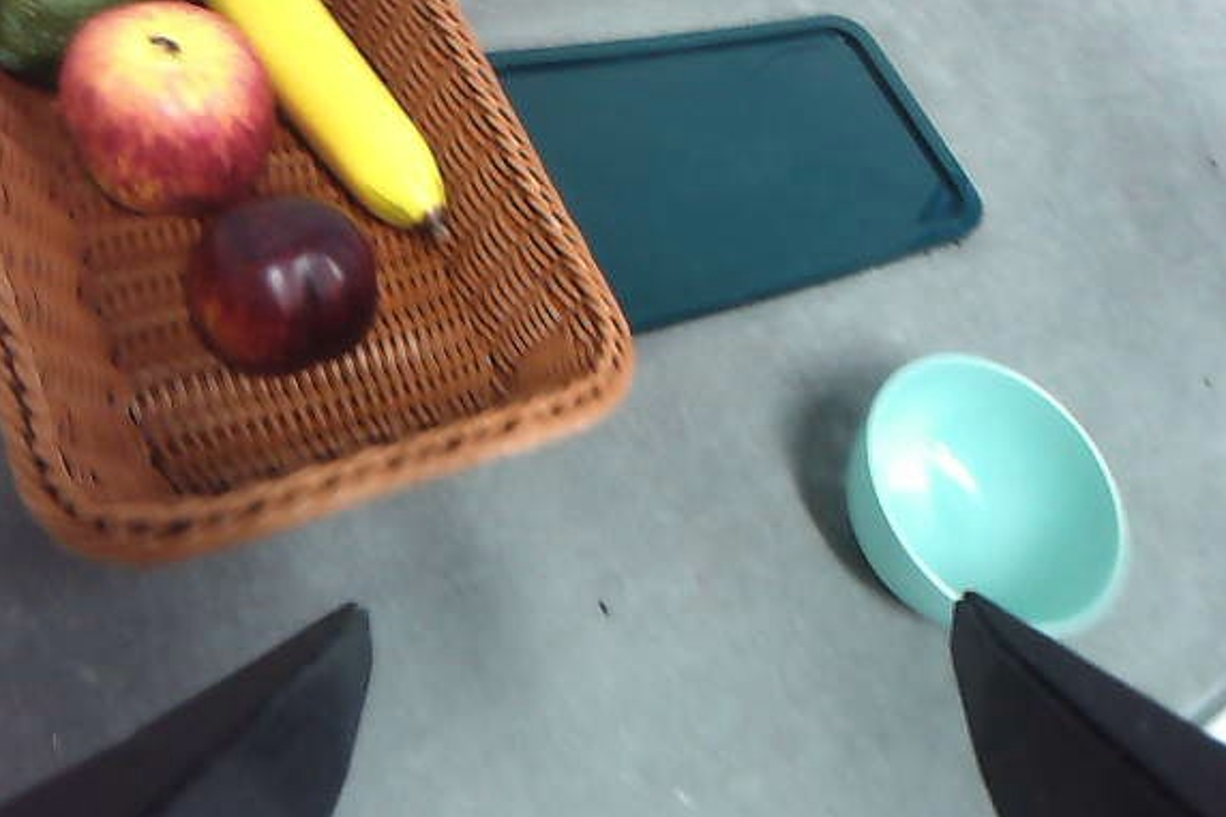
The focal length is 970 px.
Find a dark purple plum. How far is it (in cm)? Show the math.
Pixel: (281, 281)
Edges: (282, 198), (282, 374)
Span in the image = 374 − 198 = 176 px
Physical span ≈ 6.0 cm
Distance from the camera = focal length × physical span ÷ span in the image = 970 × 6.0 ÷ 176 = 33.1 cm
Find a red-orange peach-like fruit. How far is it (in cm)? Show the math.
Pixel: (168, 101)
Edges: (77, 147), (260, 63)
Span in the image = √((260 − 77)² + (147 − 63)²) = 201 px
Physical span ≈ 6.8 cm
Distance from the camera = focal length × physical span ÷ span in the image = 970 × 6.8 ÷ 201 = 32.8 cm
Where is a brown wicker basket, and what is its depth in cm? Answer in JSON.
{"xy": [511, 335], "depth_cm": 39.0}
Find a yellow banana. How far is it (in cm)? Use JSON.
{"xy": [292, 39], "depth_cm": 38.3}
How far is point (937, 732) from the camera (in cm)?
39.9
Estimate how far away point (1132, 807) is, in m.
0.082
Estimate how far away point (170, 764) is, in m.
0.084
